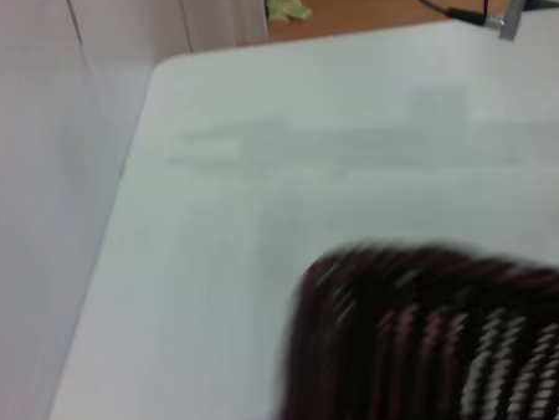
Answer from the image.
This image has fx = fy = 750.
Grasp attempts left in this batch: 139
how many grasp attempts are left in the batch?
There are 139 grasp attempts left in the batch.
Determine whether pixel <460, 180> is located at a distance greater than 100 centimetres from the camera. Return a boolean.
false
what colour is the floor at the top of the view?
Brownish orange
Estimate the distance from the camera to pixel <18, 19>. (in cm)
43.8 centimetres
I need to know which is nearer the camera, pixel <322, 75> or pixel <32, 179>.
pixel <32, 179>
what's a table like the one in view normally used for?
Putting things on or working at
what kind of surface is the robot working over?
It's a smooth white tabletop with a rounded corner.
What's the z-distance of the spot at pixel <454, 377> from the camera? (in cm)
36.8 centimetres
